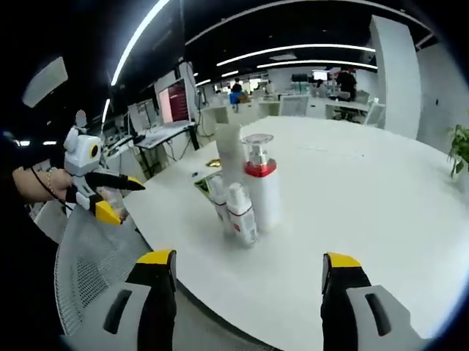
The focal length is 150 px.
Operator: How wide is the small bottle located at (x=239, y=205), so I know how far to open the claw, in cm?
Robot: 3.3 centimeters
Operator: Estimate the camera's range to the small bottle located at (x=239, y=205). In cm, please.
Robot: 20.1 centimeters
